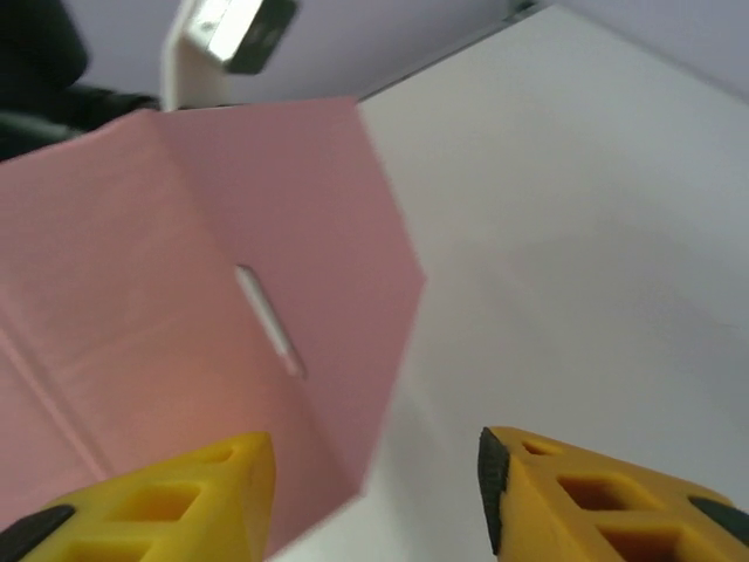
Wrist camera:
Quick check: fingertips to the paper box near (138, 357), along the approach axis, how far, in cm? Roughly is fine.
Looks like 1 centimetre.
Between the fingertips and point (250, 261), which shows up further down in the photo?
In the photo, the fingertips appear further down.
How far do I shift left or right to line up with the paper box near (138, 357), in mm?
Looks like 52 millimetres to the left.
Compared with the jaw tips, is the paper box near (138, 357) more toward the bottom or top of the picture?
The paper box near (138, 357) is closer to the top edge than the jaw tips.
